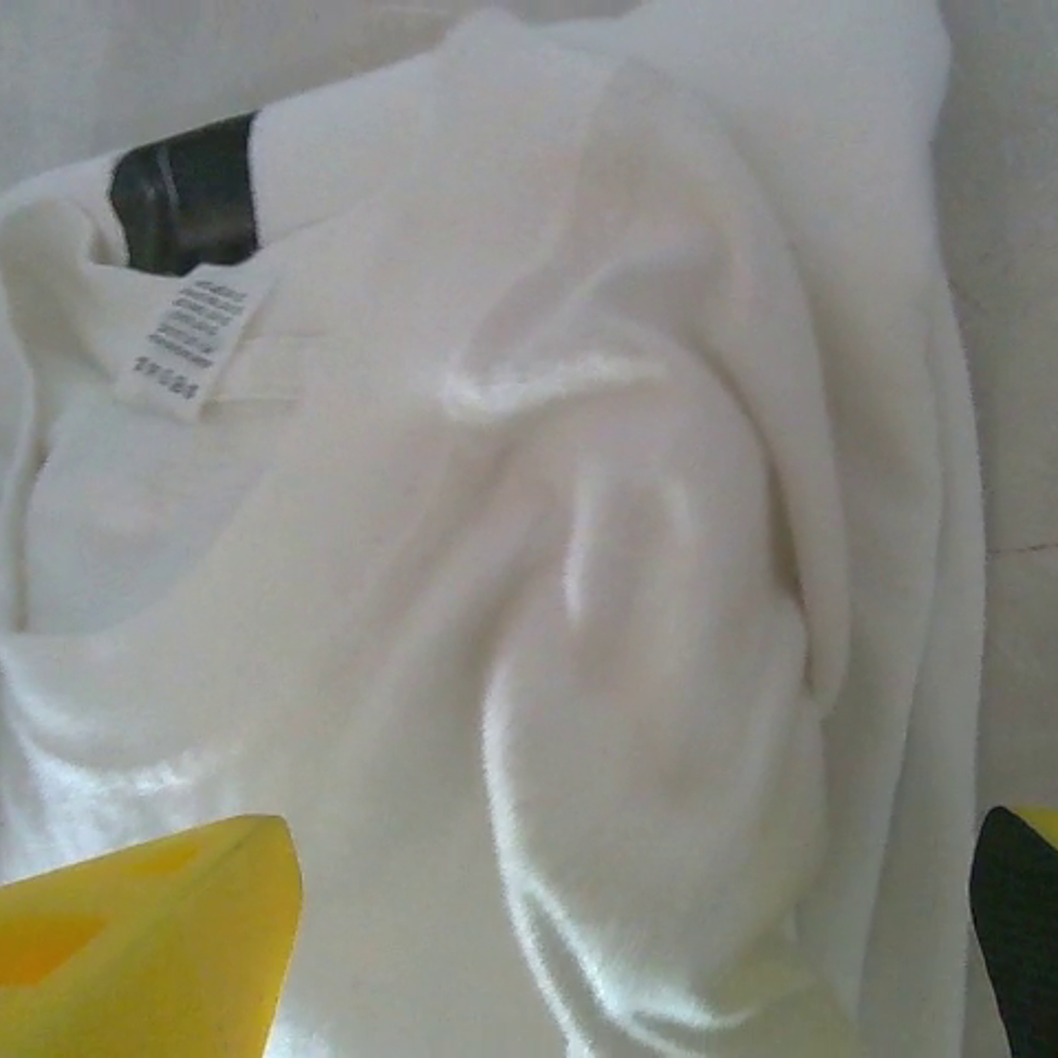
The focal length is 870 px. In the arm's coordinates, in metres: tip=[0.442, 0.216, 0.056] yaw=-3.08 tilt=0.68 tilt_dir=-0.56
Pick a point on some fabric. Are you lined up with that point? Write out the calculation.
Fabric: pixel (869, 463)
Going straight down, the gripper lands at: (646, 851)
Offset right in the image ≈ 0.016 m
Offset up in the image ≈ 0.042 m
Image right, in the arm's axes = (cos(yaw), sin(yaw)) = (cos(-3.08), sin(-3.08)) = (-0.998, -0.062)
Image up, in the arm's axes = (-sin(yaw), cos(yaw)) = (0.062, -0.998)
Move = offset right × image right + offset up × image up = 0.016 × (-0.998, -0.062) + 0.042 × (0.062, -0.998) = (-0.013, -0.043) m
New position = tip + move = (0.442, 0.216) + (-0.013, -0.043) = (0.429, 0.173) m
Length of the move = √((-0.013)² + (-0.043)²) = 0.045 m
Lined up (within 0.02 m)? 0.045 ≥ 0.02, so no
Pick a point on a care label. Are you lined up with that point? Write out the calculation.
Care label: pixel (195, 340)
Going straight down, the gripper lands at: (646, 851)
Offset right in the image ≈ -0.098 m
Offset up in the image ≈ 0.065 m
Image right, in the arm's axes = (cos(yaw), sin(yaw)) = (cos(-3.08), sin(-3.08)) = (-0.998, -0.062)
Image up, in the arm's axes = (-sin(yaw), cos(yaw)) = (0.062, -0.998)
Move = offset right × image right + offset up × image up = -0.098 × (-0.998, -0.062) + 0.065 × (0.062, -0.998) = (0.102, -0.059) m
New position = tip + move = (0.442, 0.216) + (0.102, -0.059) = (0.544, 0.157) m
Length of the move = √(0.102² + (-0.059)²) = 0.118 m
Lined up (within 0.02 m)? 0.118 ≥ 0.02, so no
